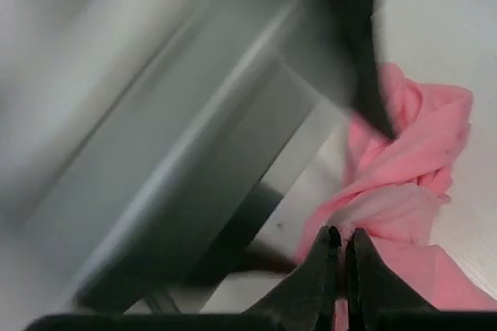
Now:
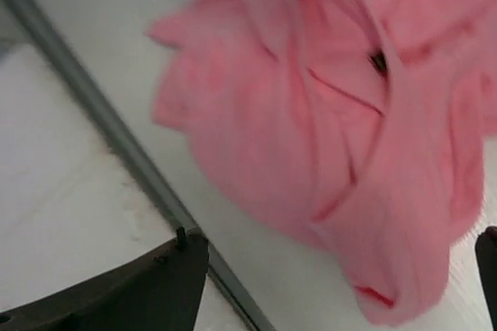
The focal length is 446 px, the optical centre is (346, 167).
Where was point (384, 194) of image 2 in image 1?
hidden
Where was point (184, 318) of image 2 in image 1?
on the gripper
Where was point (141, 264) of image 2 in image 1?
on the gripper
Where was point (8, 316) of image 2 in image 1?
on the gripper
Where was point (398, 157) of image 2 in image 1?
hidden
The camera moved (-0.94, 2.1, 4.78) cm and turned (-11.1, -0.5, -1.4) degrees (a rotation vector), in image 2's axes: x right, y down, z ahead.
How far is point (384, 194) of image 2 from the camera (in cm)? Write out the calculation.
Match in image 1: hidden, so can't triangulate
Estimated depth ~ 30.0 cm
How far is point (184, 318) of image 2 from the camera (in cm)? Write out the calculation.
Match in image 1: it moves with the camera, so can't triangulate
Estimated depth ~ 12.5 cm
